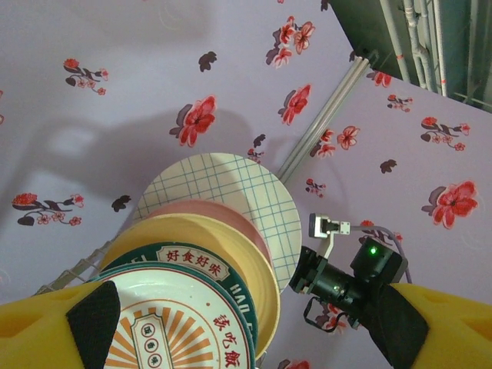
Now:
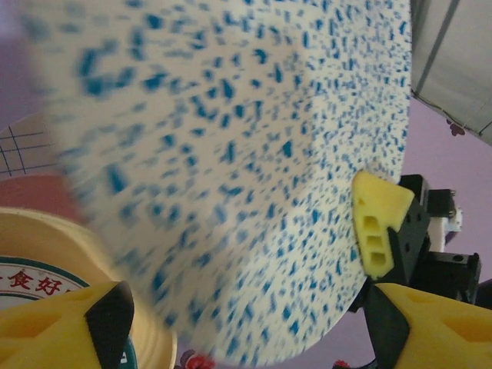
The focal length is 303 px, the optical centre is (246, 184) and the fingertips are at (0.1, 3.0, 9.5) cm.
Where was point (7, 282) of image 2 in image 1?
[181, 258]
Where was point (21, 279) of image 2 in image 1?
[188, 256]
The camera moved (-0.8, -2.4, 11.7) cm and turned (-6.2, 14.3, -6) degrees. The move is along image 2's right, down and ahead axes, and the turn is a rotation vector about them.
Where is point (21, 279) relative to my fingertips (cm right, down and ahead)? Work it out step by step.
In image 1: (188, 256)
Lens distortion: small
Corrected for the turn = (188, 256) rotated by (6.2, -14.3, 6) degrees = (100, 216)
Shift in x = 100 − 21 = 79 px
Pixels from centre = 100 − 246 = -146 px
Depth = (focal length × move right − pixels from centre × move ahead) / shift = (303 × (-0.8) − (-146) × 11.7) / 79 = (-242.4 − (-1708.2)) / 79 = 1465.8 / 79 = 18.6 cm
Right of the camera = (x − centre x) × depth / focal length = (21 − 246) × 18.6 / 303 = -13.8 cm
Down from the camera = (y − centre y) × depth / focal length = (279 − 184) × 18.6 / 303 = 5.8 cm
Offset = (right, down, depth) − fingertips = (-13.8, 5.8, 18.6) − (0.1, 3.0, 9.5) = (-13.9, 2.8, 9.1) cm
If I closed now, would that point be between the fingertips? no
